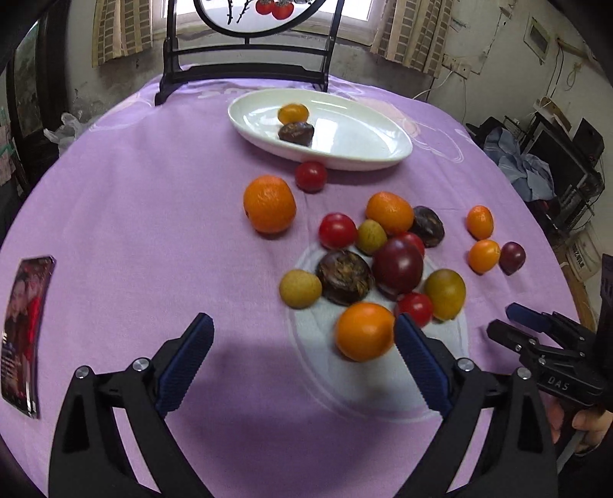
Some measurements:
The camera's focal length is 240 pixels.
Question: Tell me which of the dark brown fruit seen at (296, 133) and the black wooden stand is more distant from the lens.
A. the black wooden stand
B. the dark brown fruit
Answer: A

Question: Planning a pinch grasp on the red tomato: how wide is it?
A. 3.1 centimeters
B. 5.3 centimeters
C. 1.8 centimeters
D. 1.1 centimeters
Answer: A

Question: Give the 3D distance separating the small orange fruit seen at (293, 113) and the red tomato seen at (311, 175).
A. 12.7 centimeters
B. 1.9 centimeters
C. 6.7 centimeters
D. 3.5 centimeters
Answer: A

